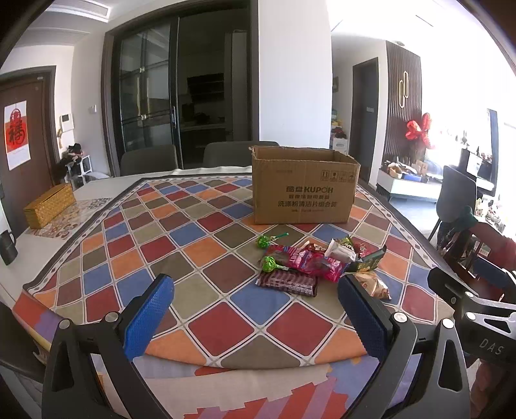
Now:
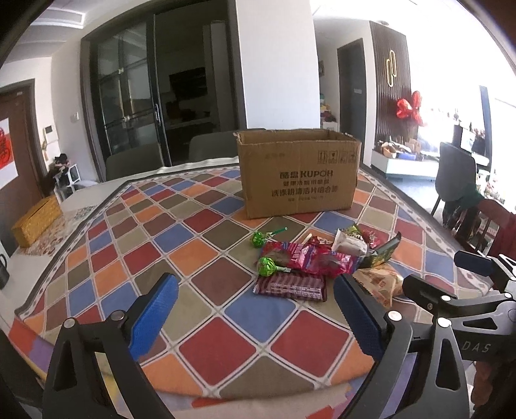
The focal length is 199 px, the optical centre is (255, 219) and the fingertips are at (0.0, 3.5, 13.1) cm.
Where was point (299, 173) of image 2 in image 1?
[303, 188]
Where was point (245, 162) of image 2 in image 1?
[258, 175]
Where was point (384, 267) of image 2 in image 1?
[368, 273]
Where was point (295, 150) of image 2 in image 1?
[302, 168]
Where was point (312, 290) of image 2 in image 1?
[305, 286]
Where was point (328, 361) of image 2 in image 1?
[313, 344]
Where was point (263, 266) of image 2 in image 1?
[265, 263]
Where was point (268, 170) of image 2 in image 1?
[277, 183]
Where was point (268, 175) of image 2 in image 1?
[276, 188]
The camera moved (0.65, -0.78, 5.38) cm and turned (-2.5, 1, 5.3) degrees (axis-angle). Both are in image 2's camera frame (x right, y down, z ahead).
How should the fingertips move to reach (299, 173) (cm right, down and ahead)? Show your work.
Same point in image 1: (303, 188)
Lens distortion: small
Without the rotation = (303, 188) rotated by (2.5, -1, -5.3) degrees = (296, 175)
Shift in x = 296 - 299 = -3 px, too small to triangulate
Depth ≈ 34.3 cm
Right of the camera ≈ 7.8 cm
Down from the camera ≈ -8.2 cm
From the fingertips = (right, down, depth) - fingertips = (7.8, -8.2, 34.3) - (0.0, 3.5, 13.1) = (7.8, -11.7, 21.2) cm
Between the fingers? no
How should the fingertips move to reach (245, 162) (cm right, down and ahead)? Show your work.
Same point in image 1: (258, 175)
Lens distortion: small
Without the rotation = (258, 175) rotated by (2.5, -1, -5.3) degrees = (250, 166)
Shift in x = 250 - 245 = 5 px, too small to triangulate
Depth ≈ 32.5 cm
Right of the camera ≈ -1.6 cm
Down from the camera ≈ -9.6 cm
From the fingertips = (right, down, depth) - fingertips = (-1.6, -9.6, 32.5) - (0.0, 3.5, 13.1) = (-1.6, -13.1, 19.4) cm
Between the fingers? no
